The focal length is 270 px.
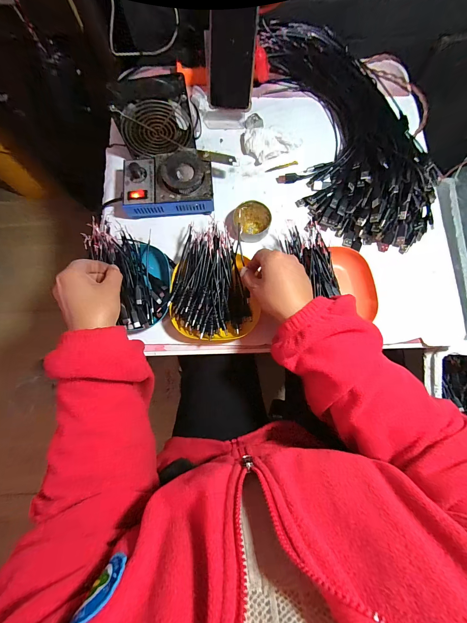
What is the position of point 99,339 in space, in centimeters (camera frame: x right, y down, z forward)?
(-14.9, 3.2, 30.3)

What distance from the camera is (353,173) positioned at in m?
0.467

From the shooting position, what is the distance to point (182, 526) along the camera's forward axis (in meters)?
0.222

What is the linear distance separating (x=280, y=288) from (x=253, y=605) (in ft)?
0.886

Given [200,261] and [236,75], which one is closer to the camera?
[200,261]

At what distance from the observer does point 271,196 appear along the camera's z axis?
492 mm

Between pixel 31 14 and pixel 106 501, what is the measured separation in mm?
750

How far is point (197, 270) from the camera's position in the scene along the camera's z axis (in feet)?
1.379

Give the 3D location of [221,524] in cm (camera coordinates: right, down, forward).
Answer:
(-0.9, 15.9, 20.3)

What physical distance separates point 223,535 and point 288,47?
0.737 metres

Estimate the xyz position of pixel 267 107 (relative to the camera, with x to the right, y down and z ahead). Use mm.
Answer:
(66, -399, 530)

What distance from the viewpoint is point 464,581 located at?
16.0cm

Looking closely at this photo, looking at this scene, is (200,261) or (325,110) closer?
(200,261)

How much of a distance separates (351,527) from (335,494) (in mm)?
28

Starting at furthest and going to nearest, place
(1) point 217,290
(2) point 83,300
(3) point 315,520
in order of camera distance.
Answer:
1. (1) point 217,290
2. (2) point 83,300
3. (3) point 315,520

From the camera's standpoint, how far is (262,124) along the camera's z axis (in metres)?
0.507

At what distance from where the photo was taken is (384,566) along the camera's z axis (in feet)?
0.568

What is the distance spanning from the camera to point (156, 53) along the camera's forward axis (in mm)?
523

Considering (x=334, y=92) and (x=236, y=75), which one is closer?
(x=334, y=92)

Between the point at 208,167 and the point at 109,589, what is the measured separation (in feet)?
1.649

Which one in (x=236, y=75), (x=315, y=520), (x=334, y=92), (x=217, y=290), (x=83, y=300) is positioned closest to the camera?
(x=315, y=520)

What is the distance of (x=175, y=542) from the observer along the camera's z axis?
0.690 feet

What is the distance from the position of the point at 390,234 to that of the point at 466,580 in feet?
1.382
